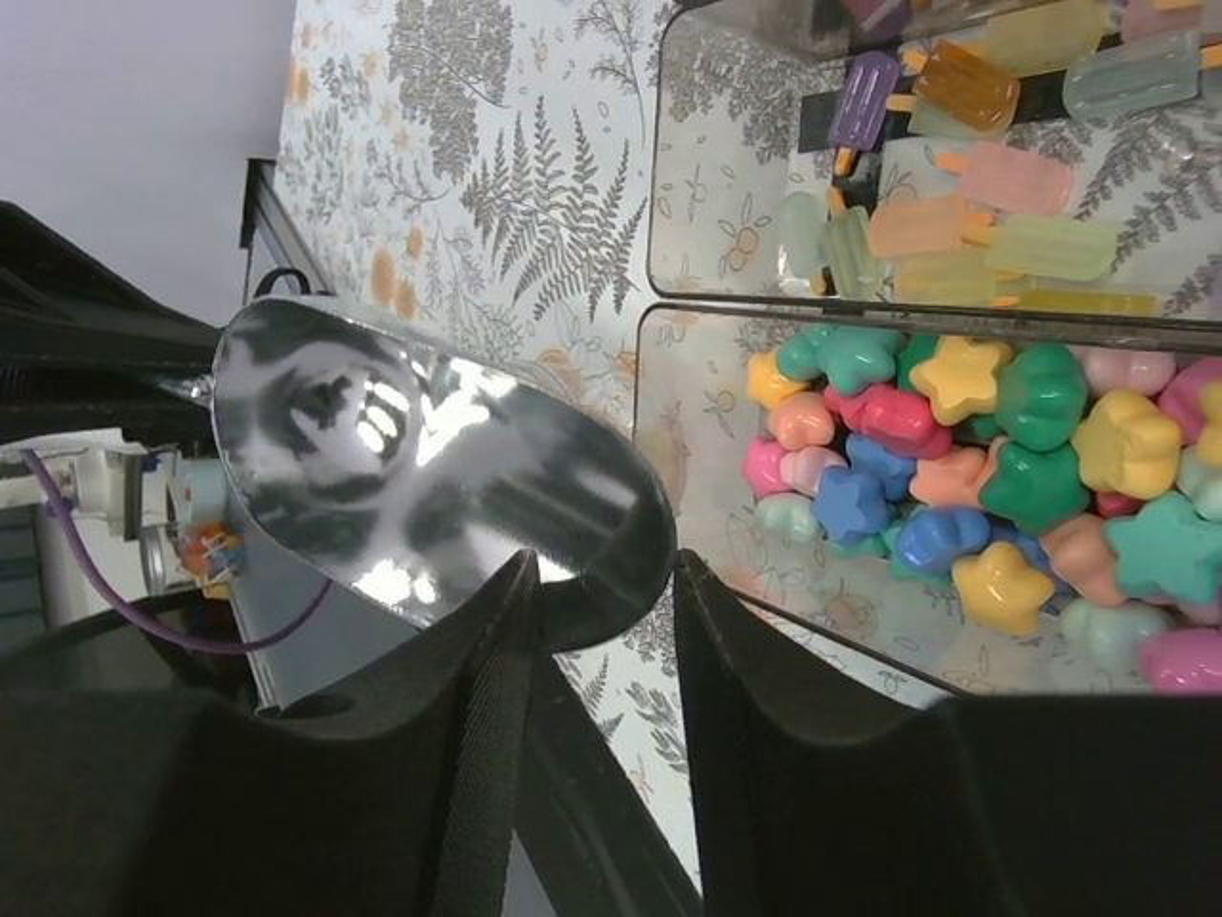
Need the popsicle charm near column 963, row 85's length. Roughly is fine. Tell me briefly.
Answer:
Approximately 3 centimetres.
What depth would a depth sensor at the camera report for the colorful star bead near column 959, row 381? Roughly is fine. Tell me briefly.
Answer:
18 centimetres, roughly.
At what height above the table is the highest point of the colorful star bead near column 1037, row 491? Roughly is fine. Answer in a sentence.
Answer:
It reaches 3 centimetres.
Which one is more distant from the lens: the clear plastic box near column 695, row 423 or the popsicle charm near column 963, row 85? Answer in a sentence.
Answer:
The farther one is the clear plastic box.
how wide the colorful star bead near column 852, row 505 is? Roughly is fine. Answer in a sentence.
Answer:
I'd estimate 2 centimetres.
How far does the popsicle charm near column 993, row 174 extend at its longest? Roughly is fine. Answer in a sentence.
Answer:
It measures roughly 4 centimetres.
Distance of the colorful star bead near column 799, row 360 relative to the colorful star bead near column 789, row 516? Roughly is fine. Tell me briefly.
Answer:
Estimated: 5 centimetres.
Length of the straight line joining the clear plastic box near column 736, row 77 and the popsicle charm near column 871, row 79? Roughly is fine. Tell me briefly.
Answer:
Just about 6 centimetres.
